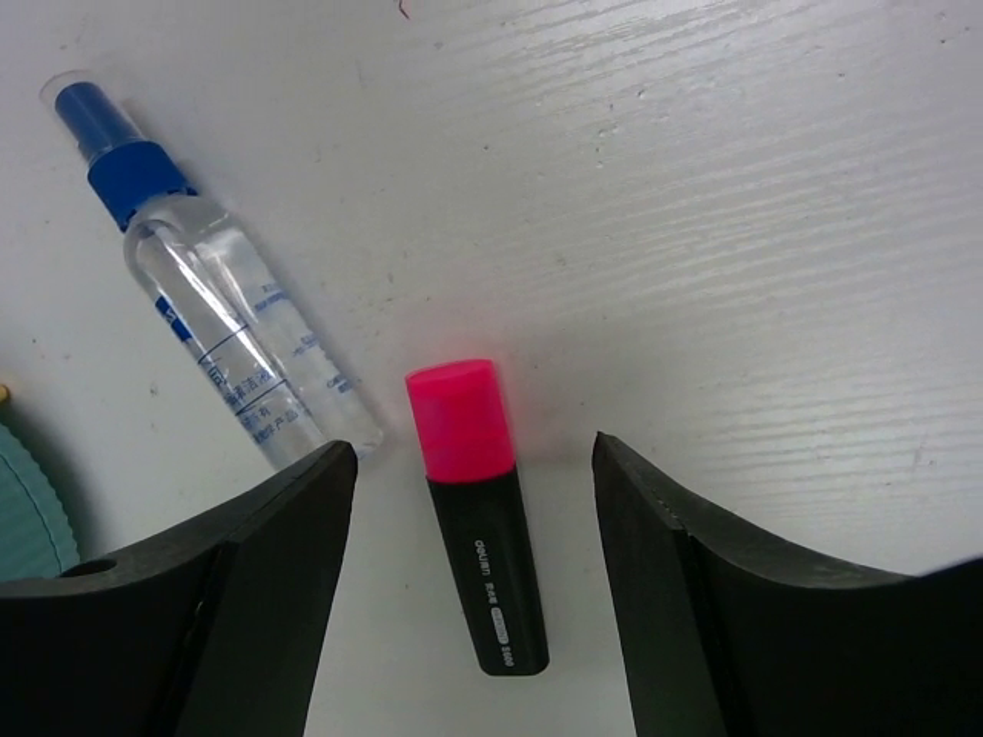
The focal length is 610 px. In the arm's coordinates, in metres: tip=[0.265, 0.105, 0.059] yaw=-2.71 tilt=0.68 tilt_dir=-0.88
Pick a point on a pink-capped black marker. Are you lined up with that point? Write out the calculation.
Pink-capped black marker: at (489, 568)
Going straight down, the gripper lands at: (494, 421)
Error right in the picture ≈ -0.003 m
Error up in the picture ≈ -0.047 m
Picture right, in the arm's axes = (cos(yaw), sin(yaw)) = (cos(-2.71), sin(-2.71)) = (-0.908, -0.418)
Picture up, in the arm's axes = (-sin(yaw), cos(yaw)) = (0.418, -0.908)
Move = error right · picture right + error up · picture up = -0.003 · (-0.908, -0.418) + (-0.047) · (0.418, -0.908) = (-0.017, 0.044) m
New position = tip + move = (0.265, 0.105) + (-0.017, 0.044) = (0.248, 0.149) m
Distance to move = √((-0.017)² + 0.044²) = 0.047 m
Lined up (within 0.02 m)? 0.047 ≥ 0.02, so no
